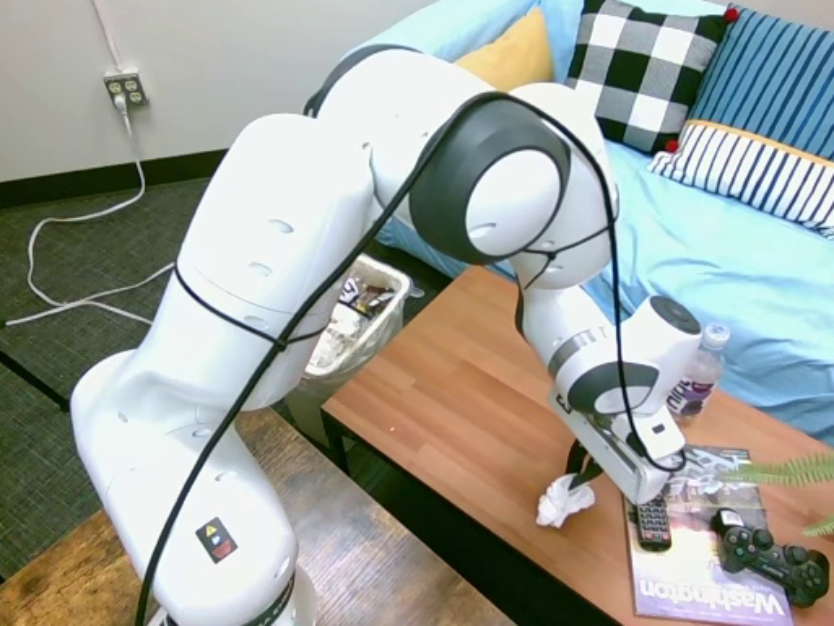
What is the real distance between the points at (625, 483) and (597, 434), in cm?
7.0
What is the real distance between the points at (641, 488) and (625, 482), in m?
0.030
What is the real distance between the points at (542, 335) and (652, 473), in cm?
22.2
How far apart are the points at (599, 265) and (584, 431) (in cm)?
39.6
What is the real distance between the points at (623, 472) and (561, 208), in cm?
47.1
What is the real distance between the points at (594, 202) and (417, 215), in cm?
17.4
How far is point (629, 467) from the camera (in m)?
0.806
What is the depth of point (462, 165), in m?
0.354
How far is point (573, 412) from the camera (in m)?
0.884
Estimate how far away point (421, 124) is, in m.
0.381
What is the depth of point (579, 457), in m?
0.897
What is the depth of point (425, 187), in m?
0.369
